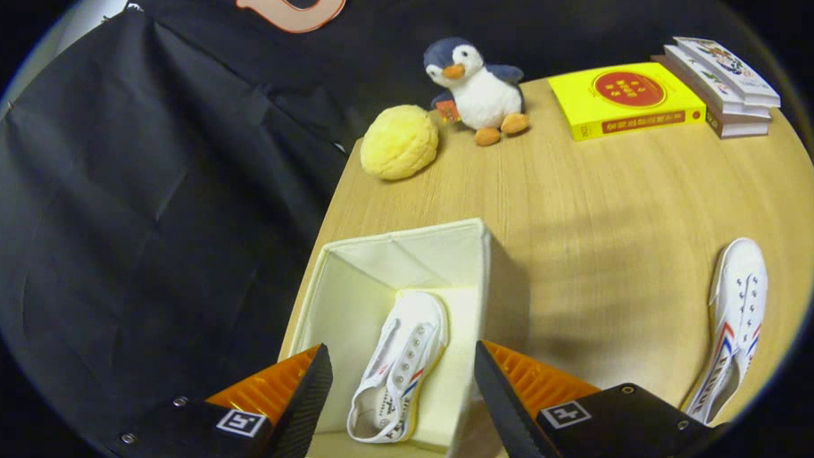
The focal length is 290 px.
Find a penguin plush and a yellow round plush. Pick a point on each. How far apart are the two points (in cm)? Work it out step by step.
Penguin plush: at (480, 83), depth ≈ 40.9 cm
Yellow round plush: at (401, 139), depth ≈ 47.9 cm
Gap in the image plane ≈ 16.2 cm
Depth gap = 47.9 - 40.9 = 7.0 cm
Distance = sqrt(gap in the image plane^2 + depth gap^2) = sqrt(16.2^2 + 7.0^2) = 17.6 cm
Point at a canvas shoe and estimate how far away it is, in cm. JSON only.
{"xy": [412, 336], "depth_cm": 30.7}
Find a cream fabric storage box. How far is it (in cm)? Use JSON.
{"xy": [444, 260], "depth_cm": 27.5}
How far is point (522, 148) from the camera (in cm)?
43.5
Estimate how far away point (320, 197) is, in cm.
104.2
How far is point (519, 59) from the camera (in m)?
0.502
